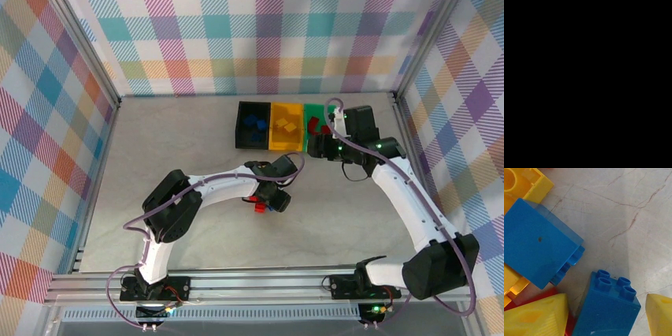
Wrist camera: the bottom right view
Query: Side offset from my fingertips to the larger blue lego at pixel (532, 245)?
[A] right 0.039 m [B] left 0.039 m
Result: B
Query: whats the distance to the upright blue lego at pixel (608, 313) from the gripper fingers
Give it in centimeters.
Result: 1.2 cm
